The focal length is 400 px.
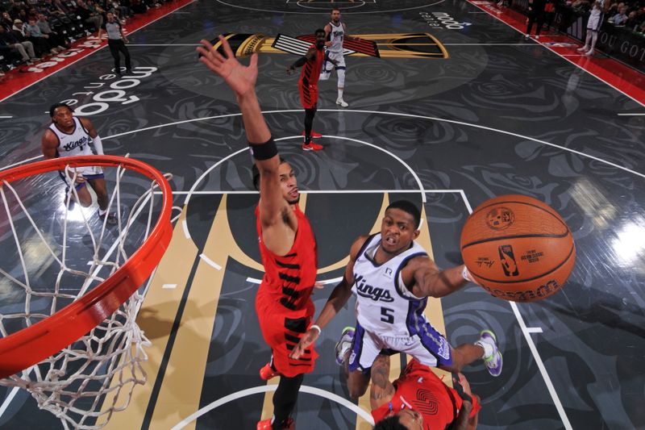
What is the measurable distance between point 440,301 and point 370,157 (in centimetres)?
332

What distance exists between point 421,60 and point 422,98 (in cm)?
306

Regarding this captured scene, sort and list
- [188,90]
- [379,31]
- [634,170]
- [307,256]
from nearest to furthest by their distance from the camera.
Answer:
1. [307,256]
2. [634,170]
3. [188,90]
4. [379,31]

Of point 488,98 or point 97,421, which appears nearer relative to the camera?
point 97,421

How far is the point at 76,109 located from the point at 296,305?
8.67 m

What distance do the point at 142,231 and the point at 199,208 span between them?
86 centimetres

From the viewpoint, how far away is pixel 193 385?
3.62m

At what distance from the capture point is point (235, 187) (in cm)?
635

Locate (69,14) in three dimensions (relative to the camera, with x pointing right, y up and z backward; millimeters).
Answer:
(-9309, 7393, -14805)

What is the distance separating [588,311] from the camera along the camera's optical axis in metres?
4.27

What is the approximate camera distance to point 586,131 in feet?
25.6

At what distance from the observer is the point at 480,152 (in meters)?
7.15

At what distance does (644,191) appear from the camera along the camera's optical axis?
240 inches

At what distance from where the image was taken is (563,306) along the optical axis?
434 centimetres

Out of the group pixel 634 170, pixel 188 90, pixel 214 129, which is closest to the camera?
pixel 634 170

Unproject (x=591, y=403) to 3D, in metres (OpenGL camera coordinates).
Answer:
(2.30, -1.62, -3.45)

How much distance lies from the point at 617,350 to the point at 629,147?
5.01m

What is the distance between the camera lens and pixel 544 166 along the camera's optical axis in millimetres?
6711

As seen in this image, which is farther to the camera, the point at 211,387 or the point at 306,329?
the point at 211,387

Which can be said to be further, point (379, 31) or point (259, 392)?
point (379, 31)

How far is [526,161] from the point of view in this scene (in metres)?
6.85

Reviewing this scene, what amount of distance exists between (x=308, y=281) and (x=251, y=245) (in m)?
2.59

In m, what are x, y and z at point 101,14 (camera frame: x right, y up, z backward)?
(-8.26, 7.49, -15.06)
